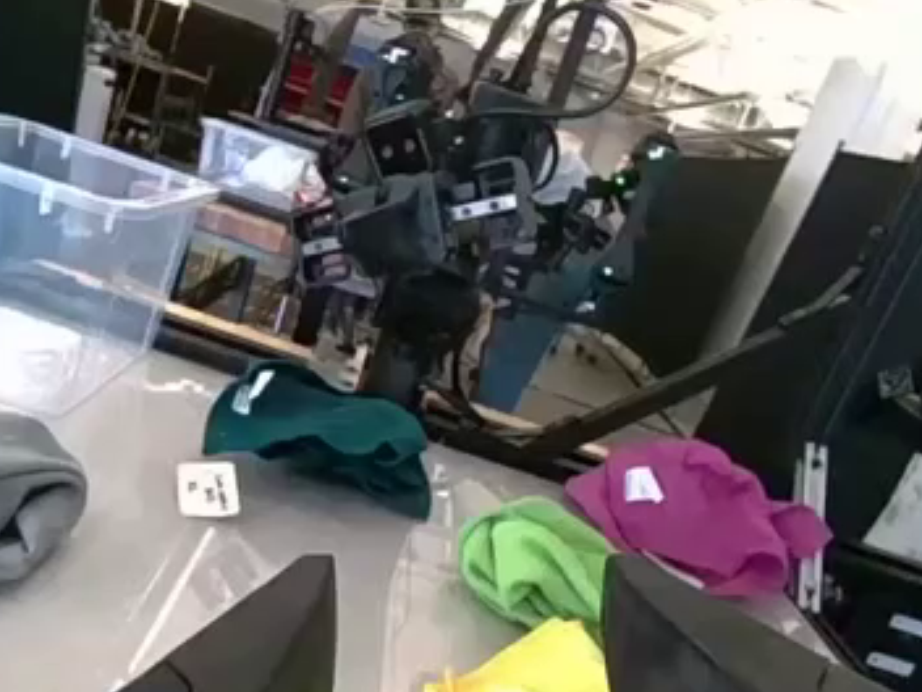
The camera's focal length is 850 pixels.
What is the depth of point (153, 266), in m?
0.631
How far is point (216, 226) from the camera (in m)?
1.748
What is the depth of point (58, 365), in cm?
55.1
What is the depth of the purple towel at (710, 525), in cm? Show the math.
Physical size ~ 16.3 cm
Endpoints: (609, 457), (787, 578)
Size in pixels = sqrt((787 - 609)**2 + (578 - 457)**2) = 215 px
Distance = focal length * physical size / size in pixels = 850 * 16.3 / 215 = 64.4 cm
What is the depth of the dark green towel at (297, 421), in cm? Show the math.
Physical size ~ 14.2 cm
Endpoints: (218, 397), (420, 460)
Size in pixels = sqrt((420 - 218)**2 + (460 - 397)**2) = 212 px
Distance = focal length * physical size / size in pixels = 850 * 14.2 / 212 = 56.9 cm
